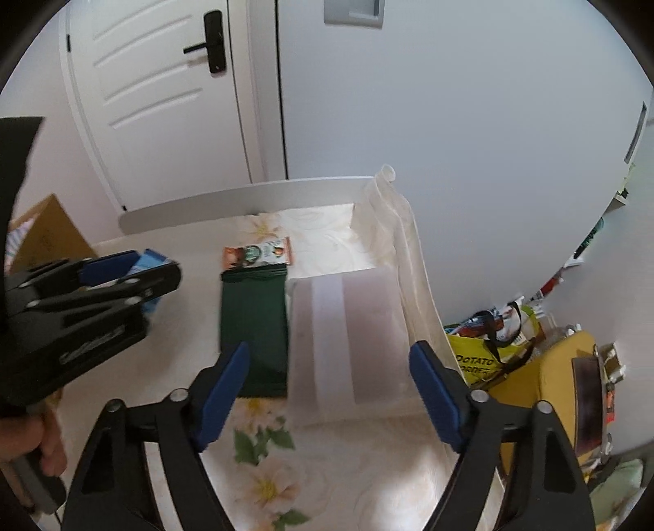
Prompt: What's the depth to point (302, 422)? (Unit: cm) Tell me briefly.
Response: Seen from the camera, point (302, 422) lies at a depth of 12.2 cm.

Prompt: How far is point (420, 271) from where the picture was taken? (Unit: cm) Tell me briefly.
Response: Seen from the camera, point (420, 271) lies at a depth of 13.3 cm.

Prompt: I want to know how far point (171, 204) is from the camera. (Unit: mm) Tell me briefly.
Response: In this image, the depth of point (171, 204) is roughly 193 mm.

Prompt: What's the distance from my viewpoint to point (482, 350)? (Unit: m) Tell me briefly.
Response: The camera is separated from point (482, 350) by 0.614 m.

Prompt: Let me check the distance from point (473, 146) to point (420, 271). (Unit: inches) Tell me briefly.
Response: The Euclidean distance from point (473, 146) to point (420, 271) measures 7.8 in.

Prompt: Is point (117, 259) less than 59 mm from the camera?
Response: no

